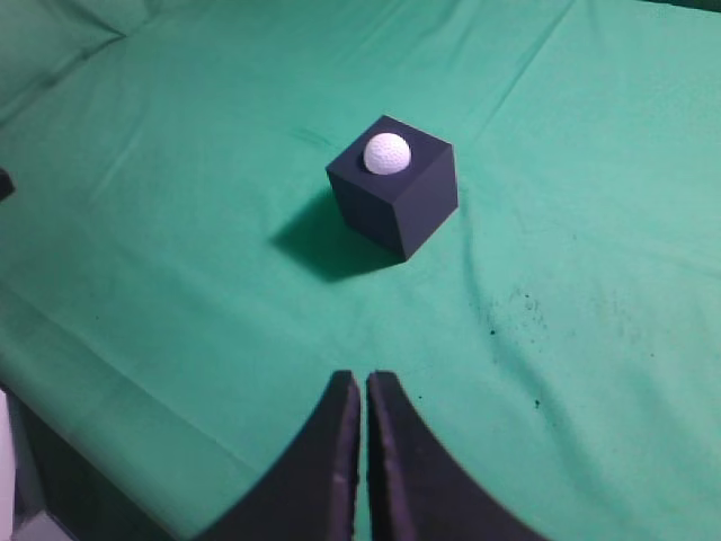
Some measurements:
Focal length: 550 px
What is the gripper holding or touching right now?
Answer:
Nothing that can be seen
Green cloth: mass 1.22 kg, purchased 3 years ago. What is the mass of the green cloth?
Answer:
1.22 kg
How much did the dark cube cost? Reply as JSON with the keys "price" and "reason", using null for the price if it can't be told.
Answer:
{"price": null, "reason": "The photo doesn't show what the dark cube cost."}
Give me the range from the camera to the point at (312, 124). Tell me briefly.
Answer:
Roughly 66.2 cm.
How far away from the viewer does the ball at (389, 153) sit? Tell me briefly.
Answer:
46.5 cm.
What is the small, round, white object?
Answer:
It is a small white ball.
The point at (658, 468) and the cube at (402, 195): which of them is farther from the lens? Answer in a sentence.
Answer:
My answer is the cube at (402, 195).
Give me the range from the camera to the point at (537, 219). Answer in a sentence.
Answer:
Its depth is about 51.2 cm.
